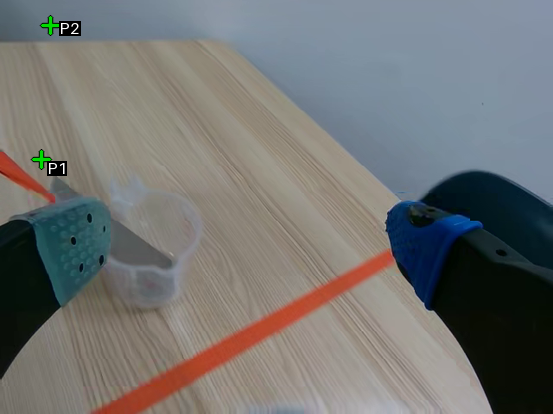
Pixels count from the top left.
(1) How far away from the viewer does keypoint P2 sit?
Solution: Looks like 30.0 in.
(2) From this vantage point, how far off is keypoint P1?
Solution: Somewhere near 16.8 in.
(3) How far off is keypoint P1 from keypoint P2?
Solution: The distance is about 21.0 in.
